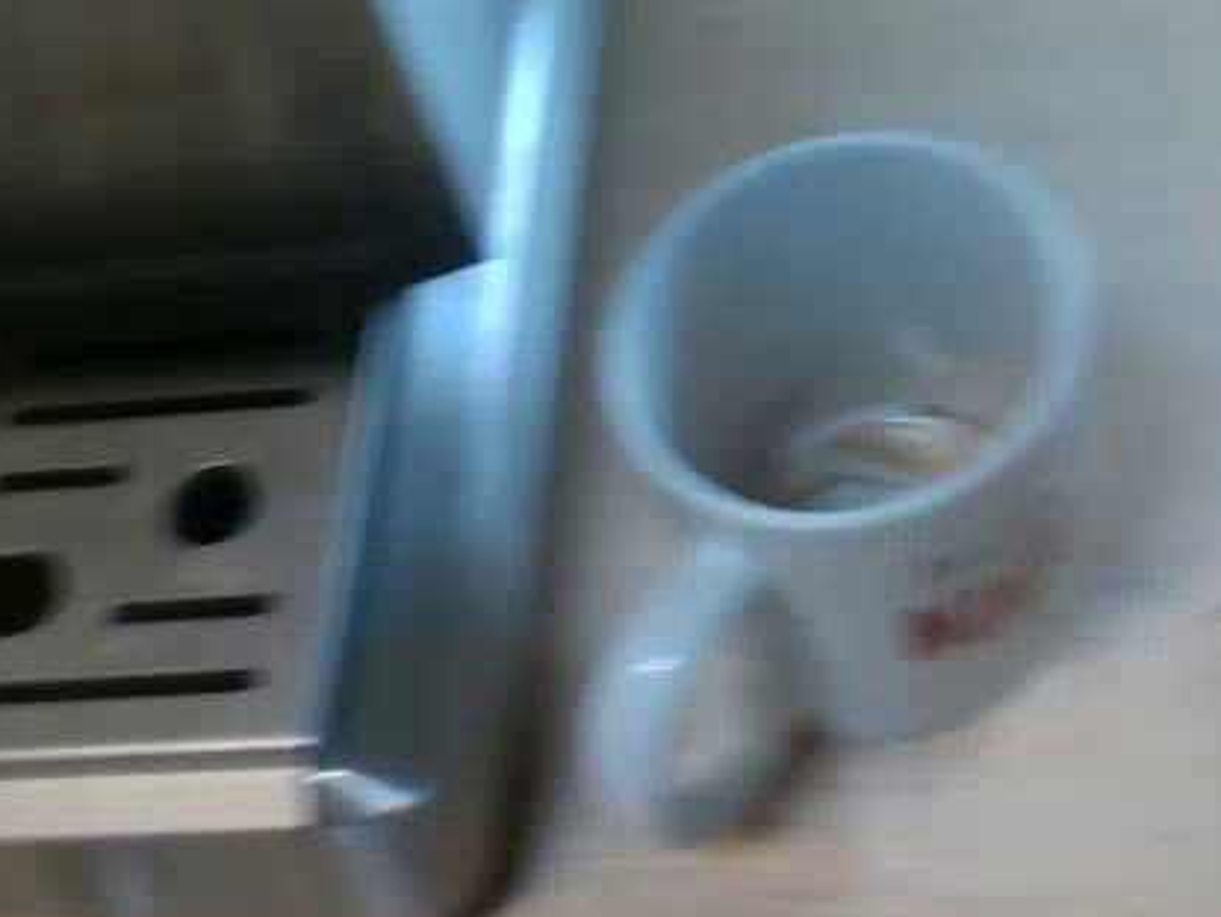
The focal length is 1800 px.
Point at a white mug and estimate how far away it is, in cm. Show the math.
Position in the image: (850, 269)
Opposite edges: (833, 735), (853, 136)
Apparent span = sqrt((853 - 833)^2 + (735 - 136)^2) = 599 px
Actual span: about 11.9 cm
Distance from the camera = focal length * actual span / apparent span = 1800 * 11.9 / 599 = 35.8 cm
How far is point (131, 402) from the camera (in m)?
0.38
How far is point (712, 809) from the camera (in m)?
0.36
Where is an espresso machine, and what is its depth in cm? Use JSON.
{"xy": [190, 246], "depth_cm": 38.2}
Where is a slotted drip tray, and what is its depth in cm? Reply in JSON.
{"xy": [66, 549], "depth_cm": 36.4}
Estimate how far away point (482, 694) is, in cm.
35.7
